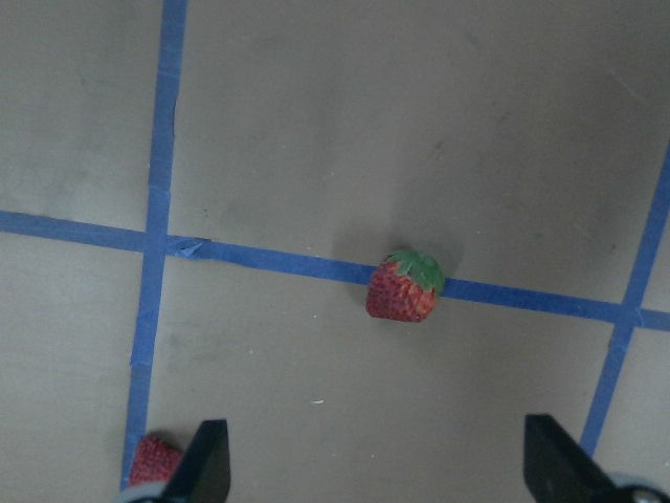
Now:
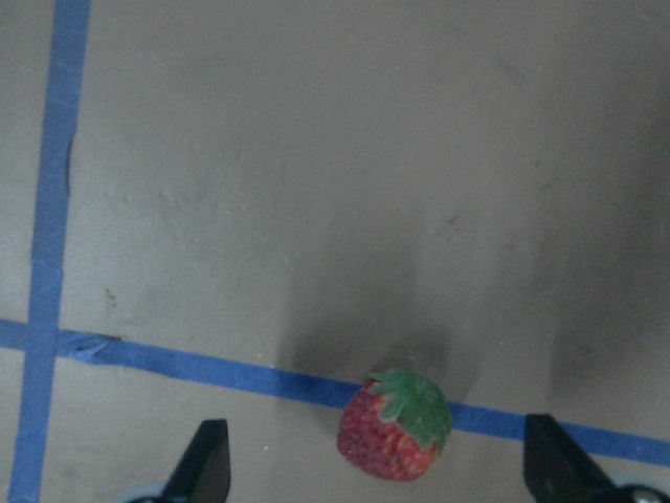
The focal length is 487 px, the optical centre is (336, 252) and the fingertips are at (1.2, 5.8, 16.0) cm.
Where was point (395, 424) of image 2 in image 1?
[406, 276]
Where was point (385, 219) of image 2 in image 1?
[392, 146]
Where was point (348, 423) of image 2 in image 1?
[374, 282]
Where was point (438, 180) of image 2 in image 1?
[427, 118]
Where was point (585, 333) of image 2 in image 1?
[536, 222]
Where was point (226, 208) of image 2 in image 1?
[282, 143]
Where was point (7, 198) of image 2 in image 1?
[131, 143]
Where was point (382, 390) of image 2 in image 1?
[396, 259]
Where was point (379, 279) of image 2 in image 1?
[390, 189]
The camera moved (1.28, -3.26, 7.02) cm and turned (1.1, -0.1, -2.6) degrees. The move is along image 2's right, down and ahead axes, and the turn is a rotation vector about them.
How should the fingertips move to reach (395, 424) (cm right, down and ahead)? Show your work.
In image 1: (406, 276)
Lens distortion: small
Corrected for the turn = (406, 276) rotated by (-1.1, 0.1, 2.6) degrees = (406, 289)
Parallax in y = 289 - 424 = -135 px
Pixels from centre = 289 - 252 = 37 px
Depth = (focal length · move down - pixels from centre · move ahead) / parallax = (487 · (-3.26) - 37 · 7.02) / (-135) = (-1587.62 - 259.74) / (-135) = -1847.36 / (-135) = 13.7 cm
Right of the camera = (x - centre x) · depth / focal length = (395 - 336) · 13.7 / 487 = 1.7 cm
Down from the camera = (y - centre y) · depth / focal length = (424 - 252) · 13.7 / 487 = 4.8 cm
From the fingertips = (right, down, depth) - fingertips = (1.7, 4.8, 13.7) - (1.2, 5.8, 16.0) = (0.5, -1.0, -2.3) cm
Would the fingertips close on that exact spot? maybe
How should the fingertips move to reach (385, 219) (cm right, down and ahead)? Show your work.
In image 1: (392, 146)
Lens distortion: small
Corrected for the turn = (392, 146) rotated by (-1.1, 0.1, 2.6) degrees = (397, 158)
Parallax in y = 158 - 219 = -61 px
Pixels from centre = 158 - 252 = -94 px
Depth = (focal length · move down - pixels from centre · move ahead) / parallax = (487 · (-3.26) - (-94) · 7.02) / (-61) = (-1587.62 - (-659.88)) / (-61) = -927.74 / (-61) = 15.2 cm
Right of the camera = (x - centre x) · depth / focal length = (385 - 336) · 15.2 / 487 = 1.5 cm
Down from the camera = (y - centre y) · depth / focal length = (219 - 252) · 15.2 / 487 = -1.0 cm
From the fingertips = (right, down, depth) - fingertips = (1.5, -1.0, 15.2) - (1.2, 5.8, 16.0) = (0.3, -6.8, -0.8) cm
Would the fingertips close on that exact spot? no
